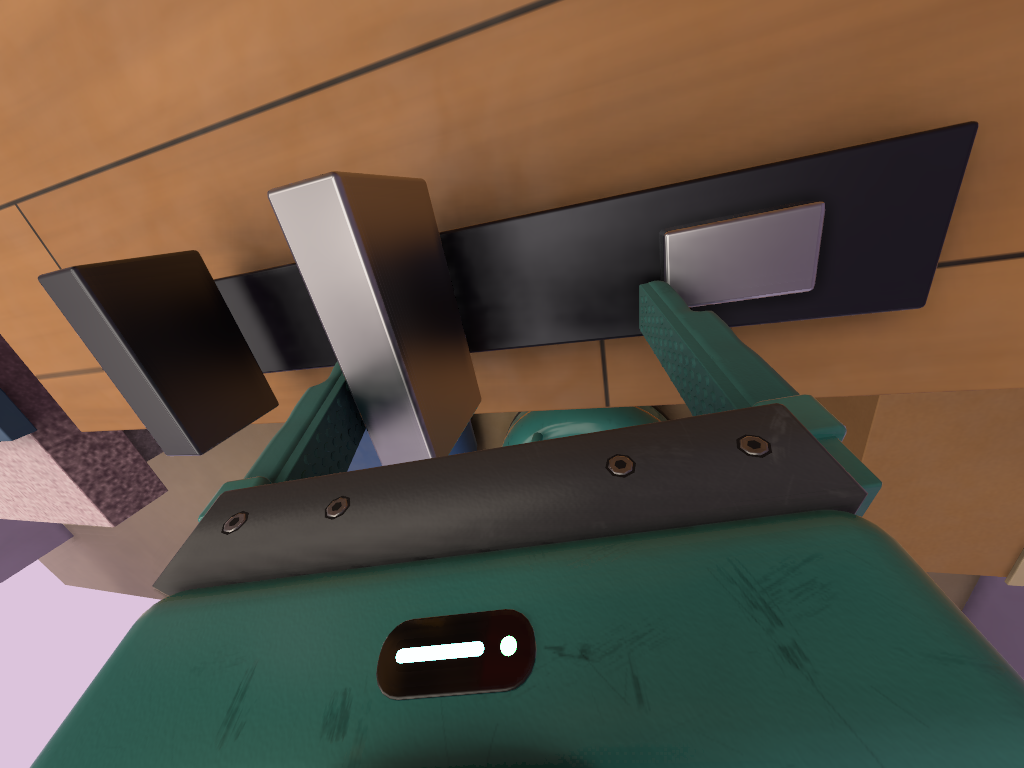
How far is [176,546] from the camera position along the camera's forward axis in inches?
84.51

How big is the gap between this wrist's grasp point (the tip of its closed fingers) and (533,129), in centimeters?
9.0

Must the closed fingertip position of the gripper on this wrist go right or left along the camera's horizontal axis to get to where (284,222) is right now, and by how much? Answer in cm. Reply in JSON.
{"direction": "left", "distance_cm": 6.1}

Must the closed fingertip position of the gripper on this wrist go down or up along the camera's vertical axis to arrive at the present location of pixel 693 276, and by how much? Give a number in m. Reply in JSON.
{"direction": "up", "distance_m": 0.019}

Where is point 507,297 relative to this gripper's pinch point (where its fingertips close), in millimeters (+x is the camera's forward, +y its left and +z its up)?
(19, -1, 20)

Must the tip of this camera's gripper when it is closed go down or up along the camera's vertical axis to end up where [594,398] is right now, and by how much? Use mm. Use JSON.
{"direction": "down", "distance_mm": 29}

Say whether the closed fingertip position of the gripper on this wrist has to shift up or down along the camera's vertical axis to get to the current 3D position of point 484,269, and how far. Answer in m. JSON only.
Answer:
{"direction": "up", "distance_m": 0.032}

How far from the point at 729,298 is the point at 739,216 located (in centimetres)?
2.8

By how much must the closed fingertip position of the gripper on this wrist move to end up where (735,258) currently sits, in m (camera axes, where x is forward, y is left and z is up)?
(-0.021, -0.084, 0.024)

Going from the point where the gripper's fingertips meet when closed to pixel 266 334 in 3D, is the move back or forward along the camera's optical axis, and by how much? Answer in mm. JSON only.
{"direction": "forward", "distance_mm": 63}

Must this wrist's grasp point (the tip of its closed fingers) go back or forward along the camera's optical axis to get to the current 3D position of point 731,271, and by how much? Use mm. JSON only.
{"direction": "back", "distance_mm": 19}

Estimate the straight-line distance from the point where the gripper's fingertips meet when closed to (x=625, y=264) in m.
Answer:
0.059

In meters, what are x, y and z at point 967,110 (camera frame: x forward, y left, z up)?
(0.125, -0.158, 0.095)

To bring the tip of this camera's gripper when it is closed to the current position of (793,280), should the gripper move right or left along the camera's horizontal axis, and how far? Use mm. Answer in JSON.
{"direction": "right", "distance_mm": 104}

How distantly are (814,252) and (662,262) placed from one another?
1.90 inches

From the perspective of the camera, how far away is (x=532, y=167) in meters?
0.163

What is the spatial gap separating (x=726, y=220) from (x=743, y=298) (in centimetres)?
2.9

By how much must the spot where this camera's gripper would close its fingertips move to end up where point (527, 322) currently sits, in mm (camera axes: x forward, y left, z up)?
(22, -11, 9)

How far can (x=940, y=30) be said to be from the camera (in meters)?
0.118

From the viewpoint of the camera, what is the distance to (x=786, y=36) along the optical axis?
0.416 ft
